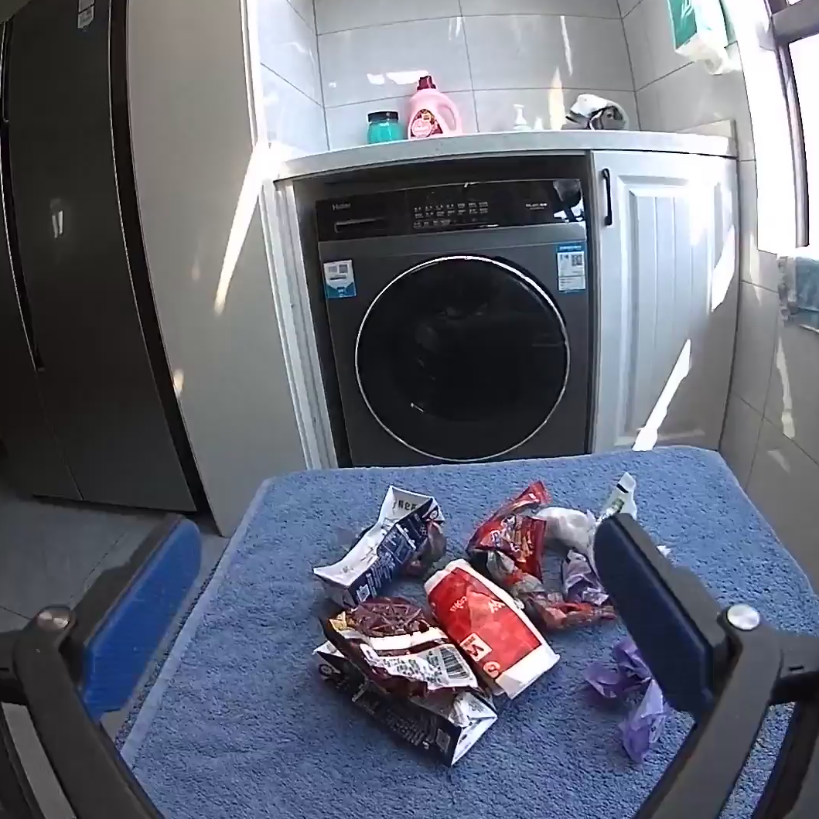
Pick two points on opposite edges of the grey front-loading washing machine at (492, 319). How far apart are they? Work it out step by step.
Actual size: about 59.4 cm
Opposite edges: (330, 331), (589, 313)
Size in pixels = sqrt((589 - 330)^2 + (331 - 313)^2) = 260 px
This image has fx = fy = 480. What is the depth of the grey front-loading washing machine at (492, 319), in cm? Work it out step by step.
Distance from the camera = focal length * actual size / size in pixels = 480 * 59.4 / 260 = 109.7 cm
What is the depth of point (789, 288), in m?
0.74
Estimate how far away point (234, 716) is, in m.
0.28
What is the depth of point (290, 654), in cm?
33.9
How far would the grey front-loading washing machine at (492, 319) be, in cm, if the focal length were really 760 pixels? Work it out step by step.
Distance from the camera = focal length * actual size / size in pixels = 760 * 59.4 / 260 = 173.6 cm
